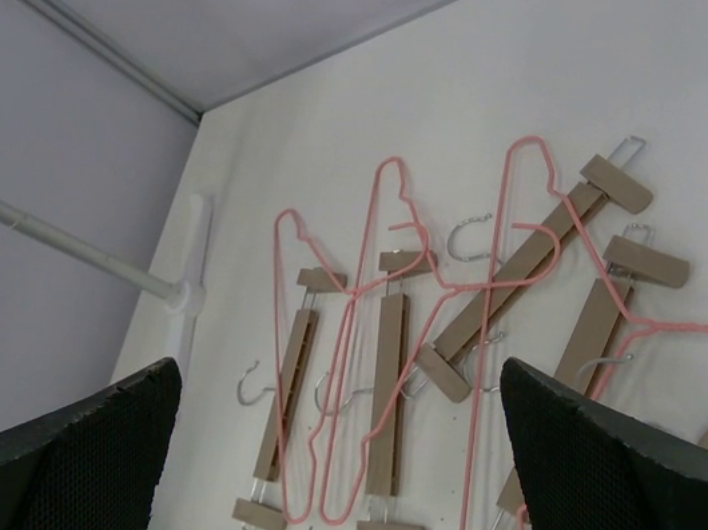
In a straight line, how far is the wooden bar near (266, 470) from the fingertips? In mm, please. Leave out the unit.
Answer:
427
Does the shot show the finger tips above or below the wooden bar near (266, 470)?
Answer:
above
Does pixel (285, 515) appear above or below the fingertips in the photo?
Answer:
below
